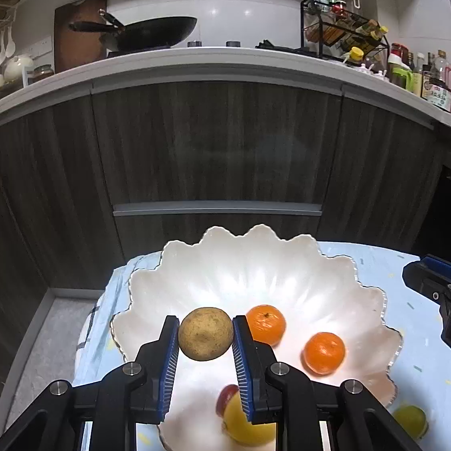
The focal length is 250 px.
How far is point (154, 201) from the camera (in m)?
0.62
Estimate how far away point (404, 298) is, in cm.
29.4
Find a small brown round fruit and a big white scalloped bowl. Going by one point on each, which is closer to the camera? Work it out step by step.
Small brown round fruit: pixel (207, 328), depth ~ 10.7 cm
Big white scalloped bowl: pixel (229, 272), depth ~ 31.6 cm
Depths: 10.7 < 31.6
Answer: small brown round fruit
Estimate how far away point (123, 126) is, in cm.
49.0
